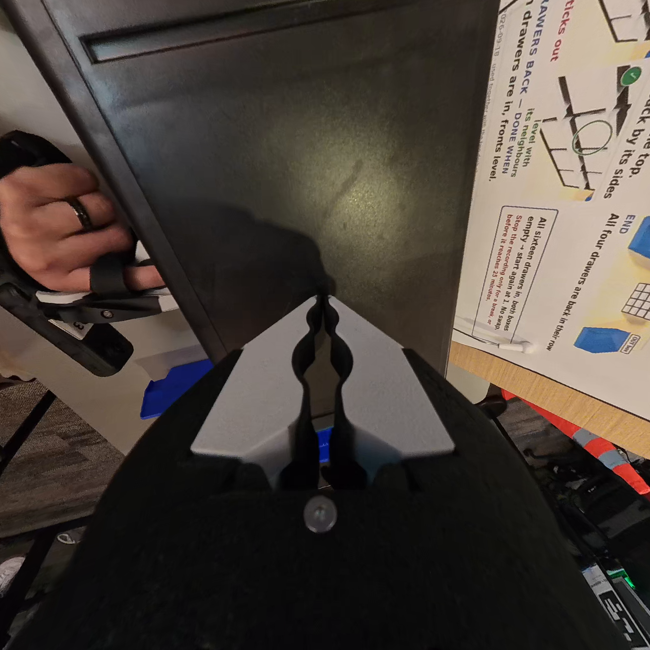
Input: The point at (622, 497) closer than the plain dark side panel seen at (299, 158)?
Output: No
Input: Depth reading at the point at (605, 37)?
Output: About 13.5 centimetres from the camera.
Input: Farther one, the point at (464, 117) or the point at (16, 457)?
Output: Probably the point at (16, 457).
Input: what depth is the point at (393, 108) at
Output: Estimated at 10.9 centimetres.
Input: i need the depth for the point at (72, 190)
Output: 18.8 centimetres from the camera.
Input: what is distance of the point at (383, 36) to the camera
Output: 9.7 centimetres or so.
